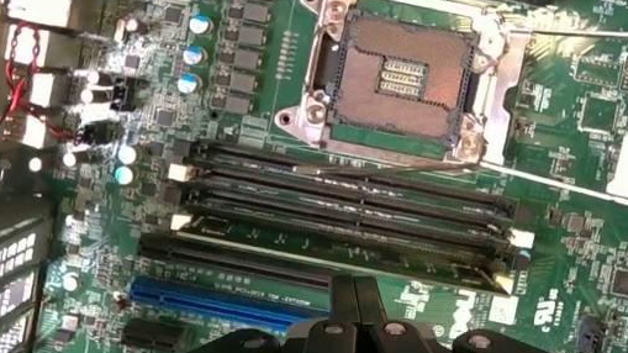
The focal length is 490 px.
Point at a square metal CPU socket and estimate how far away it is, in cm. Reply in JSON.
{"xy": [405, 73], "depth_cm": 22.0}
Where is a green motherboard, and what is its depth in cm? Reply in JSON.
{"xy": [596, 252], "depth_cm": 22.1}
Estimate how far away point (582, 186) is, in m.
0.220
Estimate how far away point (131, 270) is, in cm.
22.3
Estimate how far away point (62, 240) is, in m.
0.222
